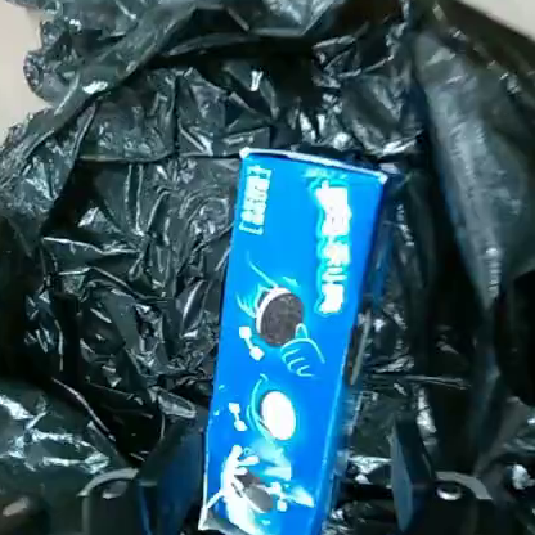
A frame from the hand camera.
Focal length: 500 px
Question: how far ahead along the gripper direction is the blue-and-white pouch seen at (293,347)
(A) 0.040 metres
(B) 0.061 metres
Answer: A

